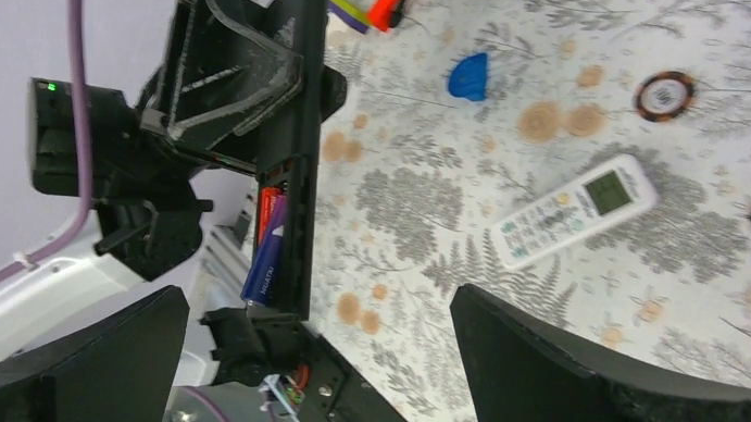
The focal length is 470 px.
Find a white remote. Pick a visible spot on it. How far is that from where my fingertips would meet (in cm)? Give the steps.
Where the fingertips would meet: pixel (319, 294), depth: about 14.9 cm
White remote: pixel (610, 195), depth: about 36.9 cm
Forward = object depth - fingertip depth = 36.9 - 14.9 = 22.0 cm
Right of the fingertips: about 22.9 cm
Down from the fingertips: about -5.0 cm
Total distance = sqrt(forward^2 + right^2 + down^2) = sqrt(22.0^2 + 22.9^2 + (-5.0)^2) = 32.1 cm
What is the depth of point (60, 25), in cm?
58.4
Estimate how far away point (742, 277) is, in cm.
32.2
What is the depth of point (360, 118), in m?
0.613
